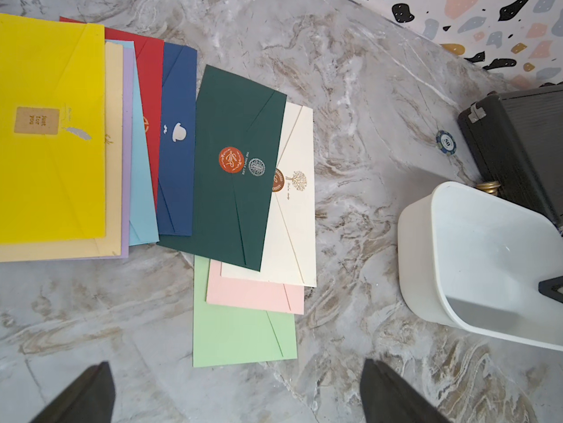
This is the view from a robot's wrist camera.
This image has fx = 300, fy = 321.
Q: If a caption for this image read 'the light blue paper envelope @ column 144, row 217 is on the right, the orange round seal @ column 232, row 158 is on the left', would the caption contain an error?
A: yes
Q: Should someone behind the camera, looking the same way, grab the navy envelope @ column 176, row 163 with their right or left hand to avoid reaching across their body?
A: left
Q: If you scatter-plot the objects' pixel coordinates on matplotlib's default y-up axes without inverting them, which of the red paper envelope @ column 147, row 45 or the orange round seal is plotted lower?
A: the red paper envelope
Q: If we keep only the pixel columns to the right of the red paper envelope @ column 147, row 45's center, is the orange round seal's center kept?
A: yes
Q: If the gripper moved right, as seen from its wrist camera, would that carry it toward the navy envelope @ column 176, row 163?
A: no
